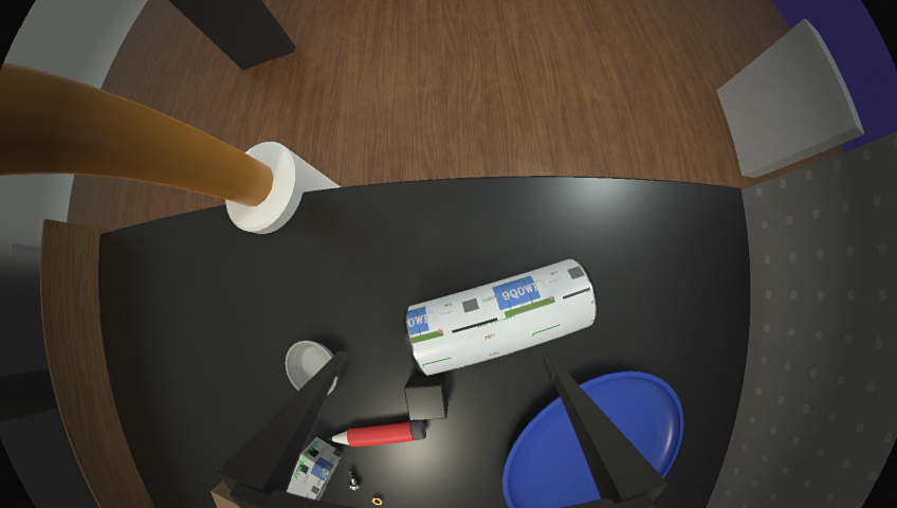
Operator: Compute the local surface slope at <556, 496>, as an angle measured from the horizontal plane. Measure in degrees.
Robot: 0
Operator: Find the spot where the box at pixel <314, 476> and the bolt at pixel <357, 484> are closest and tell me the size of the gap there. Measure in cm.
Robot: 1.3
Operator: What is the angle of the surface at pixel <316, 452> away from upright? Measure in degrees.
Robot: 0
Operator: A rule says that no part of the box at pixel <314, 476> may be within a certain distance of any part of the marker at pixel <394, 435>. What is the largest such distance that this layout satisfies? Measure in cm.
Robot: 1.2
